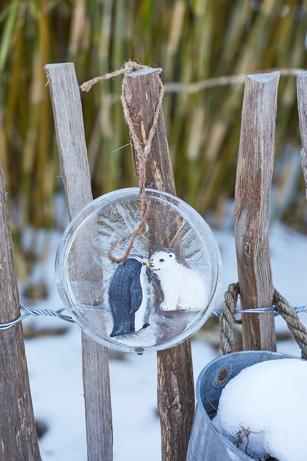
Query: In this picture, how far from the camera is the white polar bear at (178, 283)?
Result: It's about 20.3 in away.
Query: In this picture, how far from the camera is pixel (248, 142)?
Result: It's about 21.3 in away.
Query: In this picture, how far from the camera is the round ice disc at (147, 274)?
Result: It's about 20.5 in away.
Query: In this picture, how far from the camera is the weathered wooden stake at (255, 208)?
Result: It's about 22.1 in away.
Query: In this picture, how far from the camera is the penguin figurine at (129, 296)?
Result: It's about 19.9 in away.
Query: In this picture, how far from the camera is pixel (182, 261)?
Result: It's about 20.9 in away.
